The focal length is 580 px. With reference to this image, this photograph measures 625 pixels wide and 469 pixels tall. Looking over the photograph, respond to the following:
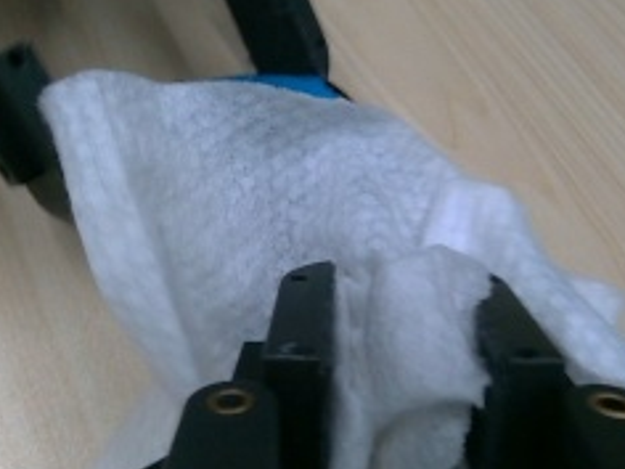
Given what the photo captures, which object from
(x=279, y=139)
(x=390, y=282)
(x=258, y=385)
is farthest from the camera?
(x=279, y=139)

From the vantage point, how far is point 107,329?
0.131 meters

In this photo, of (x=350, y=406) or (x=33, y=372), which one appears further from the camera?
(x=33, y=372)

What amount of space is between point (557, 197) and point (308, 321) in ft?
0.454

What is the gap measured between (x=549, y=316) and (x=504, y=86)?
0.134 meters

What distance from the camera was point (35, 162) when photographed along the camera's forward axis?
102mm

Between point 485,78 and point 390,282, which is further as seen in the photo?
point 485,78

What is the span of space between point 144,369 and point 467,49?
0.166 meters

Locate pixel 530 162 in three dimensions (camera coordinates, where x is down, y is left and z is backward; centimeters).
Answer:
(-2.4, -7.4, -19.3)

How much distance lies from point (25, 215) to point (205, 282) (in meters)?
0.068

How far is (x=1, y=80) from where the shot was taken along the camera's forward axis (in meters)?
0.106

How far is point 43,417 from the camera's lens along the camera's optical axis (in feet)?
0.389

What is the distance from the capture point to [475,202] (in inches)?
4.39

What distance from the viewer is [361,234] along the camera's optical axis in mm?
105

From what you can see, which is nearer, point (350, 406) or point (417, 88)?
point (350, 406)

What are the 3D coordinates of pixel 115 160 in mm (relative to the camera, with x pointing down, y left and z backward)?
(-11, 31, -92)

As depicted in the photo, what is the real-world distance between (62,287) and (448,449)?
9.8cm

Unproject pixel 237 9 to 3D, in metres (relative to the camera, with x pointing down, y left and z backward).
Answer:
(-0.062, 0.021, -0.163)

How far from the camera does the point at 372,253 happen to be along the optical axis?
103mm

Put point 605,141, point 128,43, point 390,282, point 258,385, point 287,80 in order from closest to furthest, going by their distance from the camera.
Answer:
point 258,385 < point 390,282 < point 287,80 < point 128,43 < point 605,141

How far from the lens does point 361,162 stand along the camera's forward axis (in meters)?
0.109

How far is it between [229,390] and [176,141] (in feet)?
0.160

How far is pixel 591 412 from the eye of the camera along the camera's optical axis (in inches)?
2.43
